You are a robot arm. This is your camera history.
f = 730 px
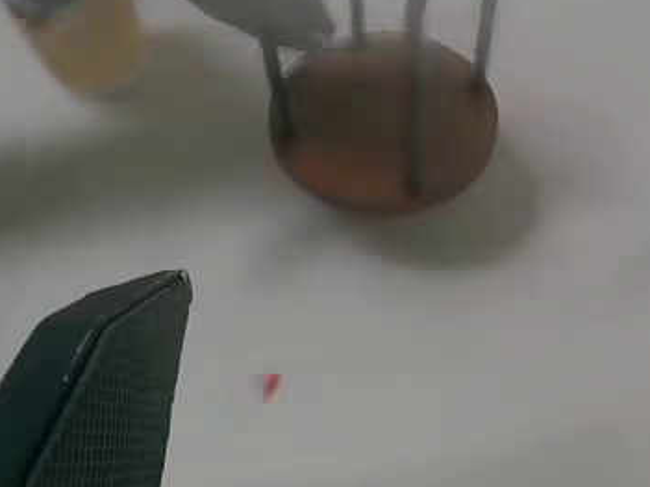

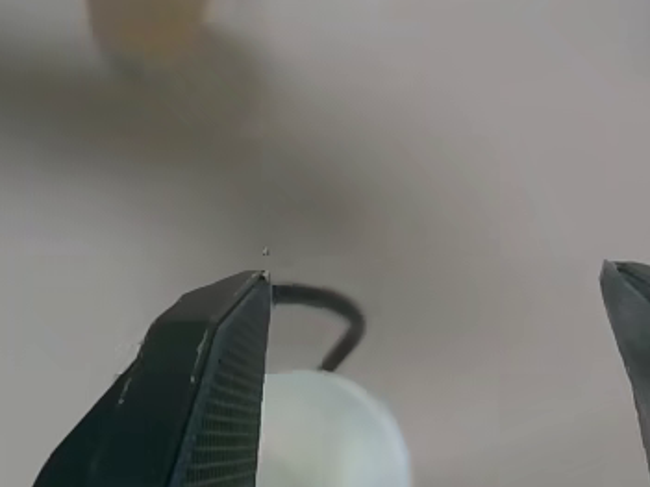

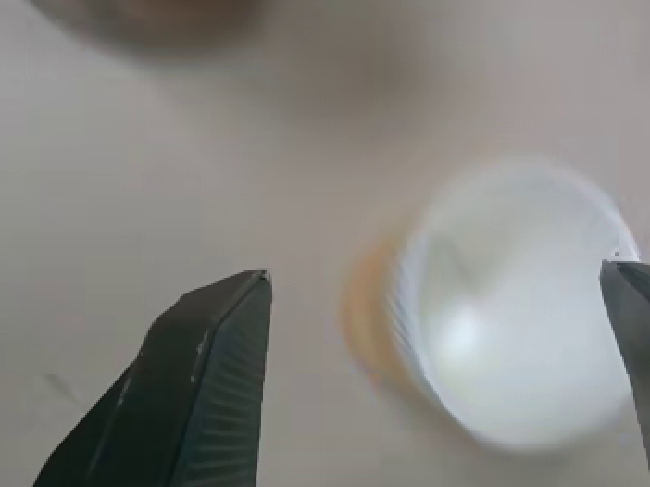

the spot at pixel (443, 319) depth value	10 inches
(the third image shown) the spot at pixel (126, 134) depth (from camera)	10 inches
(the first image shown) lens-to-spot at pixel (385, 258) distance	13 inches
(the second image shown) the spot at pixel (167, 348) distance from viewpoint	3 inches
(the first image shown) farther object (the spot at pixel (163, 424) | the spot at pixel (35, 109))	the spot at pixel (35, 109)
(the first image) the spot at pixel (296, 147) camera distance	13 inches
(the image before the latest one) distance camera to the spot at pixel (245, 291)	4 inches
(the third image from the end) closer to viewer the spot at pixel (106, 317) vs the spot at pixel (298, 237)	the spot at pixel (106, 317)
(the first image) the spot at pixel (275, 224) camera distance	14 inches
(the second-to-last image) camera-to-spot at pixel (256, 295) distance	4 inches
